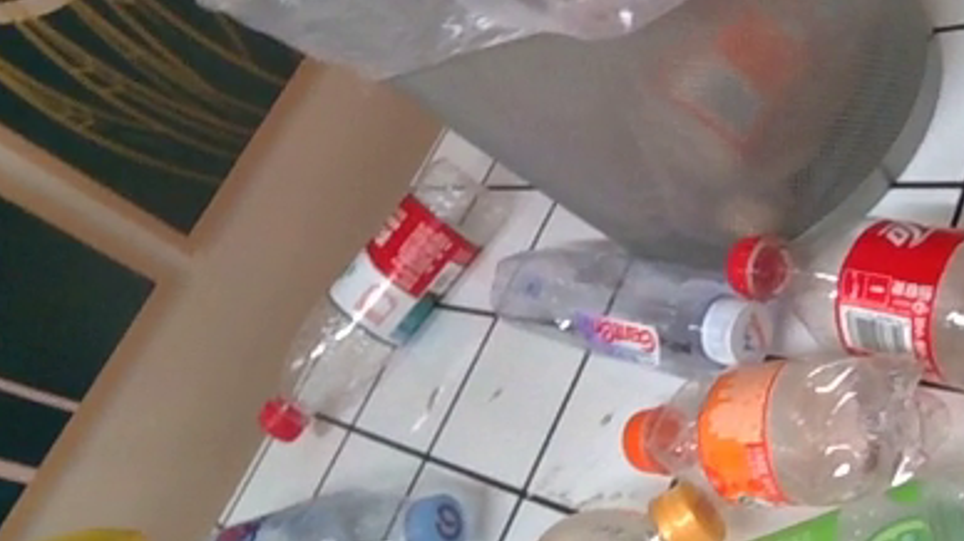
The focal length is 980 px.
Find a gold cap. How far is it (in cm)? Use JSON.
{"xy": [686, 519], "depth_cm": 40.1}
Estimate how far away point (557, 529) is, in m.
0.427
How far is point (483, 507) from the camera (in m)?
0.548
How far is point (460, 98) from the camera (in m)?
0.417
